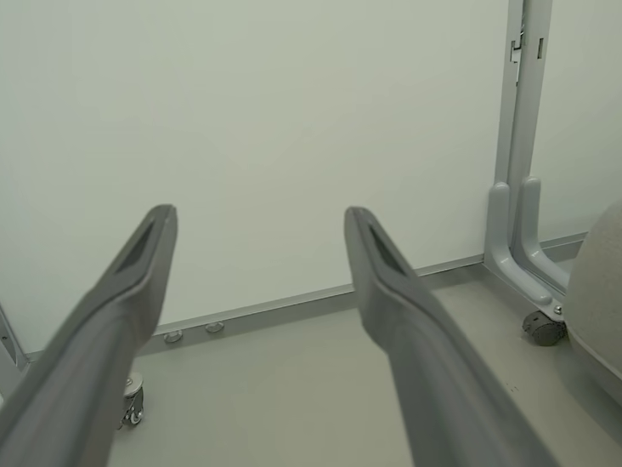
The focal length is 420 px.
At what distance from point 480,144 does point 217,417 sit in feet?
2.100

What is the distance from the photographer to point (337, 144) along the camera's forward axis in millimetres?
692

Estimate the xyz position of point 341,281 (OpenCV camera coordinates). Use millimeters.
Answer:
(56, 91, 822)

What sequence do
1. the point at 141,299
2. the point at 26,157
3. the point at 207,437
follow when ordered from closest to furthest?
the point at 141,299 → the point at 26,157 → the point at 207,437

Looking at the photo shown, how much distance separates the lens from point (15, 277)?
62.3 centimetres

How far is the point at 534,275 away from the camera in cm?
84.9

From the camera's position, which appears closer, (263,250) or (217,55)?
(217,55)

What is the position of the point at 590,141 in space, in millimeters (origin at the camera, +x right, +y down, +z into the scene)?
(515, -172, 831)

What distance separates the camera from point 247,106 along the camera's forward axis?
2.029ft

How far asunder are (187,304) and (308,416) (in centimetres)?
27.5

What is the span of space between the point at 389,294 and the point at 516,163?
2.685 feet

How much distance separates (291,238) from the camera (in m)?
0.748

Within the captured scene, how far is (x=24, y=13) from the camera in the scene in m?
0.467

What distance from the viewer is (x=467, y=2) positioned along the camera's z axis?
64.9cm

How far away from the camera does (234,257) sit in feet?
2.395

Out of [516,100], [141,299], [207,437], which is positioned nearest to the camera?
[141,299]

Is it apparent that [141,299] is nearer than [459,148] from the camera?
Yes

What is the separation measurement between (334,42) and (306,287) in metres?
0.433

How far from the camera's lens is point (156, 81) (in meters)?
0.560

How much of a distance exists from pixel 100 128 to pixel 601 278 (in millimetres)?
701

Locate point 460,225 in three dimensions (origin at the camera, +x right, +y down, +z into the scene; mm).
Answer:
(282, -16, 845)

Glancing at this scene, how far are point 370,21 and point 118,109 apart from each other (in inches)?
15.56

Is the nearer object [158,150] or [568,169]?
[158,150]
